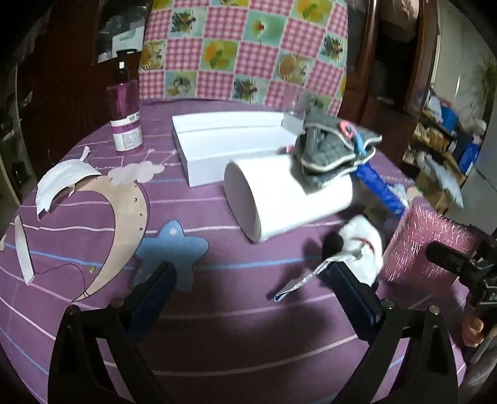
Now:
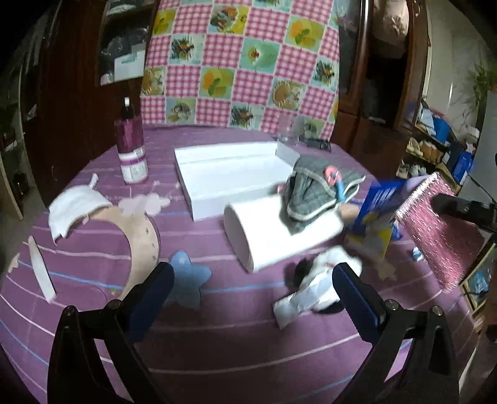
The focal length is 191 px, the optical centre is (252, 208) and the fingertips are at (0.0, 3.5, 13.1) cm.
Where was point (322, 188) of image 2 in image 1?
[339, 140]
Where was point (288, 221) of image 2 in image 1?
[303, 176]
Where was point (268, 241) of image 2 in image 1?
[279, 202]
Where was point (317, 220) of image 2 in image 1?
[335, 179]
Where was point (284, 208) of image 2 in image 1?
[297, 163]
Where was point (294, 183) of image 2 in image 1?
[305, 139]
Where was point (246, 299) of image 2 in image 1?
[251, 278]
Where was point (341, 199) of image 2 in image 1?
[361, 153]
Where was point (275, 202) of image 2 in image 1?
[284, 159]
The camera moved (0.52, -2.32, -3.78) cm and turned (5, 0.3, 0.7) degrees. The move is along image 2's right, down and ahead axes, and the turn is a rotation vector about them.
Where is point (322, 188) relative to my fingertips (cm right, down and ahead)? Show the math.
Match in image 1: (339, 140)
Lens distortion: too large to triangulate
Depth by eye ≈ 19.7 cm
Right of the camera ≈ 7.6 cm
Down from the camera ≈ -2.1 cm
Offset = (right, down, depth) - fingertips = (7.6, -2.1, 19.7) - (0.0, 3.5, 13.1) = (7.6, -5.6, 6.6) cm
Is that point where the fingertips would close? no
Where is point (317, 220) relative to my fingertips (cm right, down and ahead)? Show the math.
Match in image 1: (335, 179)
Lens distortion: too large to triangulate
Depth by eye ≈ 22.4 cm
Right of the camera ≈ 7.9 cm
Down from the camera ≈ 1.5 cm
Offset = (right, down, depth) - fingertips = (7.9, 1.5, 22.4) - (0.0, 3.5, 13.1) = (7.9, -2.0, 9.3) cm
Is that point where the fingertips would close? no
